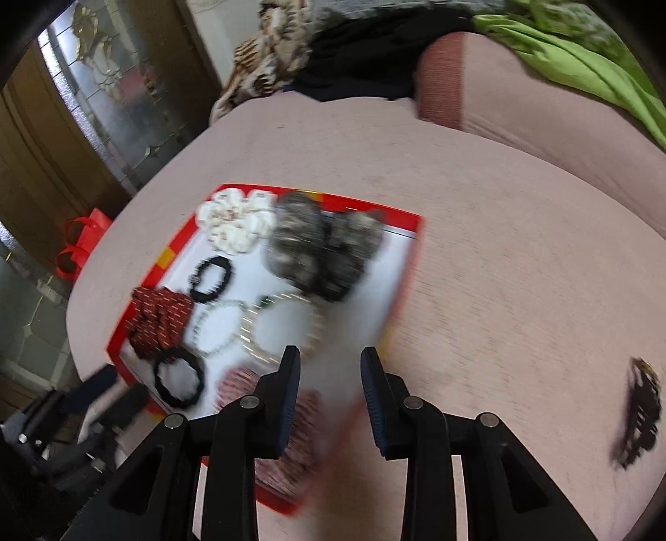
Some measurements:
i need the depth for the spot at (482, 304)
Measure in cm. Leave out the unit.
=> 19
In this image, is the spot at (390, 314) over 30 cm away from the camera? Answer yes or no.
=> no
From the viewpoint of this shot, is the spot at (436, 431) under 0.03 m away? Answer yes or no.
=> no
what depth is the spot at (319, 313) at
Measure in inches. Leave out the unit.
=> 8
